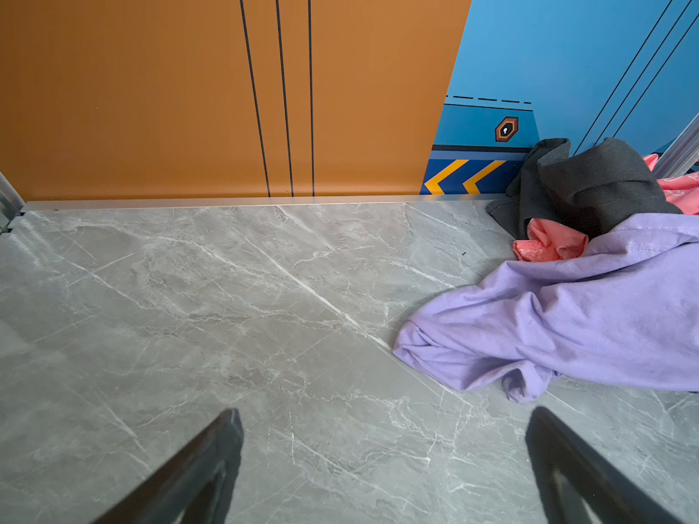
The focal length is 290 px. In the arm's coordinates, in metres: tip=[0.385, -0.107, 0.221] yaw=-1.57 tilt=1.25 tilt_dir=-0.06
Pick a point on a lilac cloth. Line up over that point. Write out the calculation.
Lilac cloth: at (673, 311)
Spot straight below the gripper: (342, 513)
Offset right in the image: about 0.301 m
Offset up in the image: about 0.134 m
Image right, in the arm's axes = (cos(yaw), sin(yaw)) = (cos(-1.57), sin(-1.57)) = (0.001, -1.000)
Image up, in the arm's axes = (-sin(yaw), cos(yaw)) = (1.000, 0.001)
Move = offset right * image right + offset up * image up = 0.301 * (0.001, -1.000) + 0.134 * (1.000, 0.001) = (0.134, -0.301) m
Target = tip + move = (0.385, -0.107) + (0.134, -0.301) = (0.519, -0.408) m
Length of the move = sqrt(0.134^2 + (-0.301)^2) = 0.329 m
Lined up to begin with (within 0.02 m)? 0.329 >= 0.02, so no
